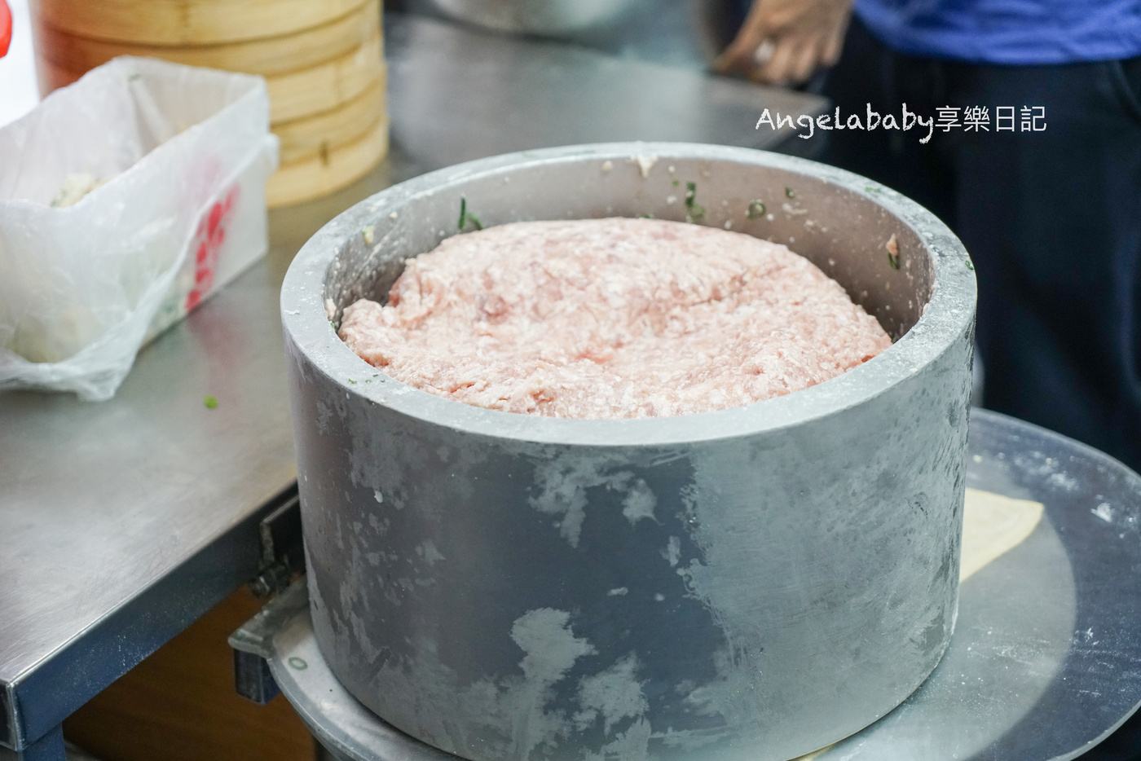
The camera is separated from the grey metal bucket rim by 71cm.
The pink minced meat has a depth from the camera of 87cm.
Point (814, 411) and the bamboo steamer basket @ (282, 85) differ in depth, and the closer of them is point (814, 411).
Point (451, 558) and point (197, 155) differ in depth, and the closer of them is point (451, 558).
From the lens, point (1110, 643) is about 84cm away.
distance from the bamboo steamer basket @ (282, 85) to the grey metal bucket rim @ (623, 433) is roughly 53cm
